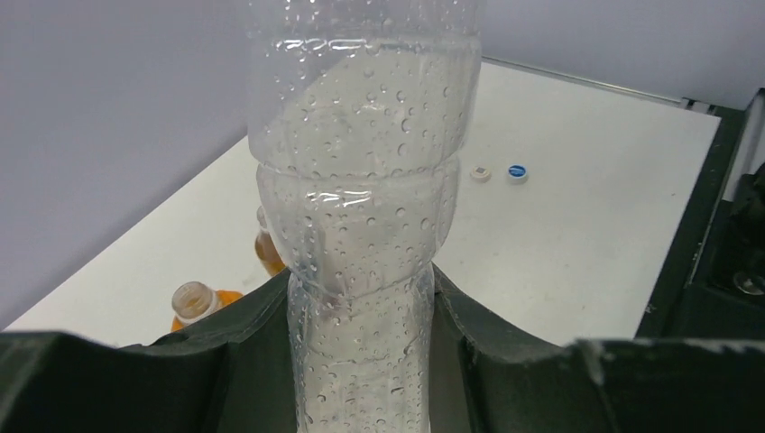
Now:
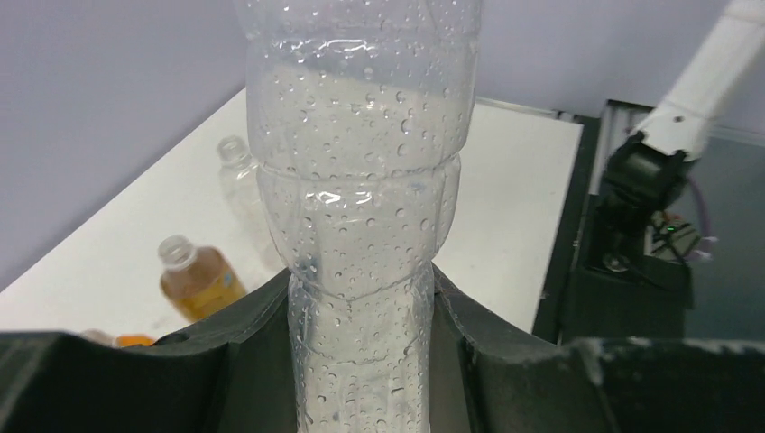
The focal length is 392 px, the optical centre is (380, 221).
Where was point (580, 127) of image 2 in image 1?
[717, 120]
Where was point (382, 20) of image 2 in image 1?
moved
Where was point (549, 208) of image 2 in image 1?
[667, 213]
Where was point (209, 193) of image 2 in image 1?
hidden
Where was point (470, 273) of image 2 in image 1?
[564, 275]
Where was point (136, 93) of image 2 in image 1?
[243, 62]
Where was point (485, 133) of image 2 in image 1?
[596, 122]
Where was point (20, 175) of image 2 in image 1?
[143, 135]
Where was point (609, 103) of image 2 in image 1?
[760, 93]
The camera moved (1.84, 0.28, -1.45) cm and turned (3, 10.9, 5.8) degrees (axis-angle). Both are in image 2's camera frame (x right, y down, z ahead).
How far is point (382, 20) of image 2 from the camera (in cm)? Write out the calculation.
Match in image 1: it moved, so can't triangulate
Depth by eye ≈ 8.8 cm
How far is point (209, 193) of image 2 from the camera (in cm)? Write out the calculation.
Match in image 1: hidden, so can't triangulate
Depth by eye ≈ 66.2 cm
